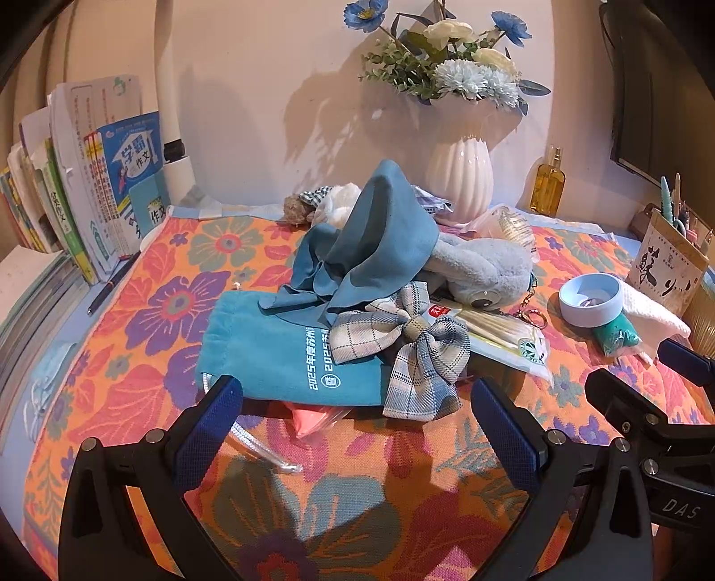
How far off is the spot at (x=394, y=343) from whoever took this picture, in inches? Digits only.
5.6
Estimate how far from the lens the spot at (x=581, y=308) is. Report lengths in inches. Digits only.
6.6
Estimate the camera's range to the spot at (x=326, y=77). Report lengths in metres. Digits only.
0.299
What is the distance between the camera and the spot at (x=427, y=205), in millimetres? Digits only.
282
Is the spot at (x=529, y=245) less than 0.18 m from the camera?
Nope
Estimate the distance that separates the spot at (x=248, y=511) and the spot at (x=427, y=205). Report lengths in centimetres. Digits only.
30.7
